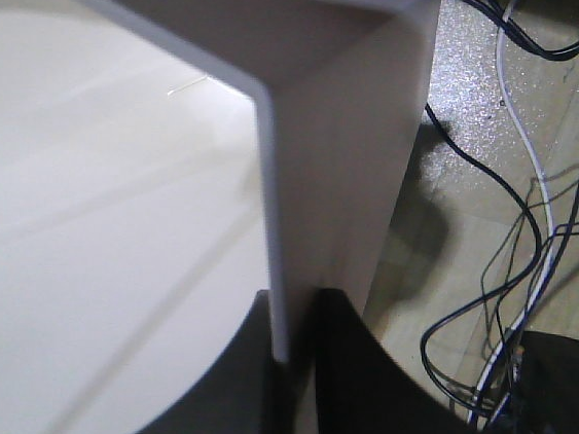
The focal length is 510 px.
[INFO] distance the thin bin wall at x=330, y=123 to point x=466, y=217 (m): 0.626
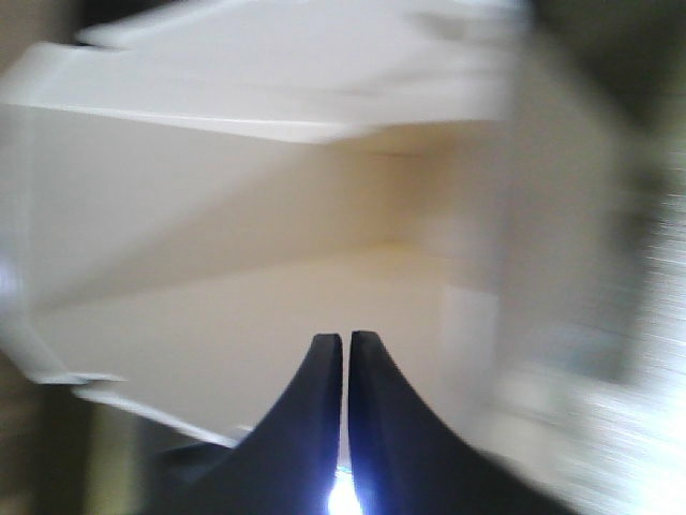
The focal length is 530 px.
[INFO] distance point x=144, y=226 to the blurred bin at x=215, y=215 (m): 0.064
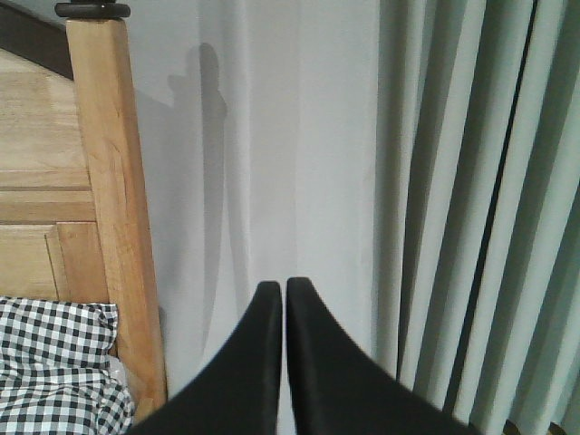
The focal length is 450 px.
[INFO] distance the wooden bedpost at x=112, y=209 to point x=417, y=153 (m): 0.580
